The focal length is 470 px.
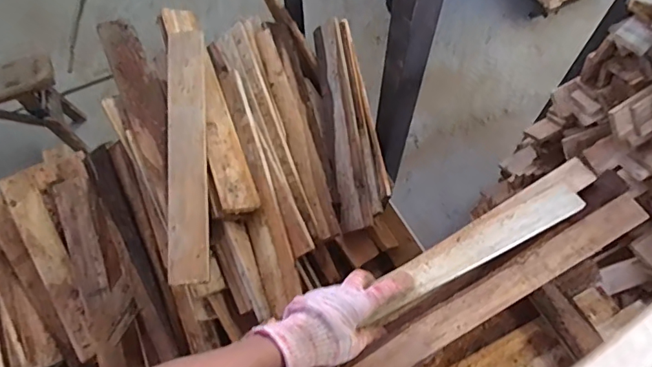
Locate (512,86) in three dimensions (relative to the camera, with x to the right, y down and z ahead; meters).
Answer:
(0.883, -0.456, 2.264)

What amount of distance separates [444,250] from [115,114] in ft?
2.252

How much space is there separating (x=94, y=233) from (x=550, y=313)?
999 millimetres

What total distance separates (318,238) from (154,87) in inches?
17.27

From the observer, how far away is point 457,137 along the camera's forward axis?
2166mm

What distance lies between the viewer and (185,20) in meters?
1.077

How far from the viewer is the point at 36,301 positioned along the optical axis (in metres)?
1.173

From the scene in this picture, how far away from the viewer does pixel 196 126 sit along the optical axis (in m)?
0.896

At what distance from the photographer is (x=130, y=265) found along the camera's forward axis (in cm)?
98.5

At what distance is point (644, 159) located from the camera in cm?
112.7

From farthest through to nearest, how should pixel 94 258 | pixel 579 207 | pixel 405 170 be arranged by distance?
1. pixel 405 170
2. pixel 94 258
3. pixel 579 207

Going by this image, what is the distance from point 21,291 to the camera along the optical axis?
3.901 feet

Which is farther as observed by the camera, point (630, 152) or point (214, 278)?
point (630, 152)

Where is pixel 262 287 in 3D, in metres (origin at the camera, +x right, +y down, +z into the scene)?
(-0.112, 0.184, 0.819)

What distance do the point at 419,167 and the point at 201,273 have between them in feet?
4.748

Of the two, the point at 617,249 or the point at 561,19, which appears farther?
the point at 561,19

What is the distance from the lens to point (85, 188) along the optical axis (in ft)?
3.847

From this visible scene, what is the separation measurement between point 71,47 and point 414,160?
1.841 metres

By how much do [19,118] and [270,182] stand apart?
1.476 metres

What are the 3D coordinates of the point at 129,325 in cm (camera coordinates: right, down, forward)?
(-41.7, 30.3, 99.2)

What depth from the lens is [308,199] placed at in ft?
2.939

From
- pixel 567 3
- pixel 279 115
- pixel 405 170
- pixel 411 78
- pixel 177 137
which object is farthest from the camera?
pixel 567 3

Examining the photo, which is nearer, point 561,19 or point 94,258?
point 94,258
